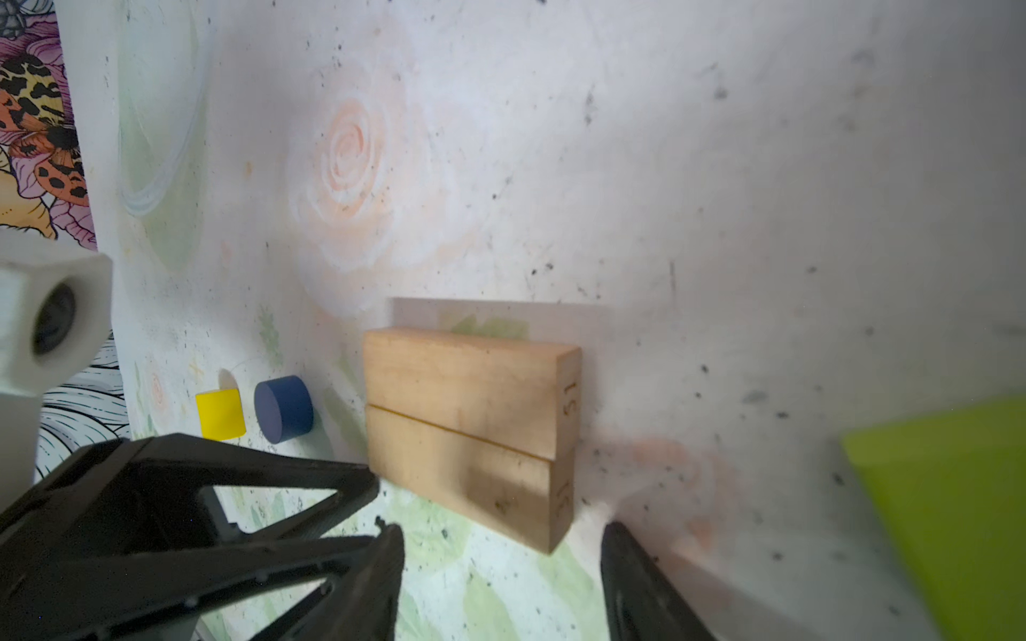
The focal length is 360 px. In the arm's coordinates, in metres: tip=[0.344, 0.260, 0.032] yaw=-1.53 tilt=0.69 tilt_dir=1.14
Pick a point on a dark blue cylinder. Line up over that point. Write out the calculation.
Dark blue cylinder: at (284, 407)
Where the gripper would land: (508, 536)
Offset right in the picture ≈ -0.129 m
Offset up in the picture ≈ 0.007 m
Picture right, in the arm's axes = (cos(yaw), sin(yaw)) = (cos(-1.53), sin(-1.53)) = (0.041, -0.999)
Picture up, in the arm's axes = (-sin(yaw), cos(yaw)) = (0.999, 0.041)
Move = offset right · picture right + offset up · picture up = -0.129 · (0.041, -0.999) + 0.007 · (0.999, 0.041) = (0.002, 0.129) m
Goal = tip + move = (0.344, 0.260) + (0.002, 0.129) = (0.346, 0.389) m
Length of the move = √(0.002² + 0.129²) = 0.129 m
Lined up to begin with (within 0.02 m)? 0.129 ≥ 0.02, so no
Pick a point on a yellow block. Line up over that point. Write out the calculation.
Yellow block: at (220, 413)
Where the gripper would land: (508, 536)
Offset right in the picture ≈ -0.227 m
Offset up in the picture ≈ -0.017 m, ignoring height (the point only appears above the landing spot because of the viewpoint)
Picture right, in the arm's axes = (cos(yaw), sin(yaw)) = (cos(-1.53), sin(-1.53)) = (0.041, -0.999)
Picture up, in the arm's axes = (-sin(yaw), cos(yaw)) = (0.999, 0.041)
Move = offset right · picture right + offset up · picture up = -0.227 · (0.041, -0.999) + (-0.017) · (0.999, 0.041) = (-0.026, 0.226) m
Goal = tip + move = (0.344, 0.260) + (-0.026, 0.226) = (0.318, 0.486) m
Length of the move = √((-0.026)² + 0.226²) = 0.227 m
Lined up to begin with (within 0.02 m)? 0.227 ≥ 0.02, so no
